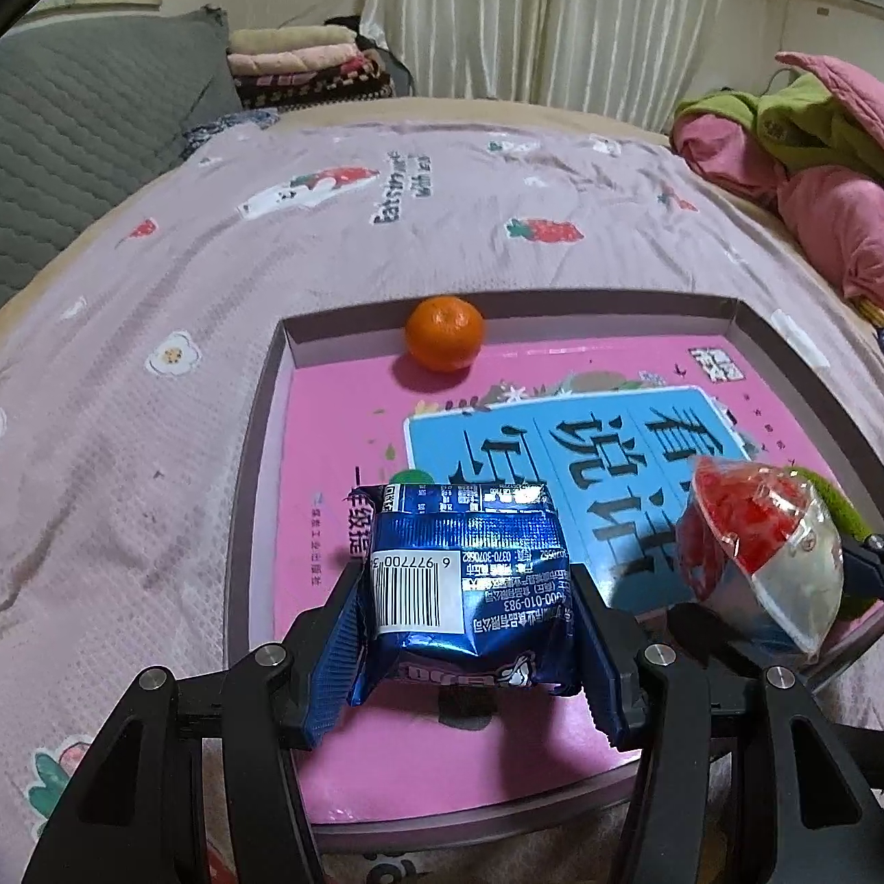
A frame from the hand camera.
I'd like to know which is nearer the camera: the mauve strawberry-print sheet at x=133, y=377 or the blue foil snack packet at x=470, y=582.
the blue foil snack packet
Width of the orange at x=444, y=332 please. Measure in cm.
3.9 cm
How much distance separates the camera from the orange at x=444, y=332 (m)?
0.194 m
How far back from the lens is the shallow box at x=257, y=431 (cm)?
15.7 cm
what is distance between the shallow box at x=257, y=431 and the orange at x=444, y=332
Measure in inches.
3.8 in
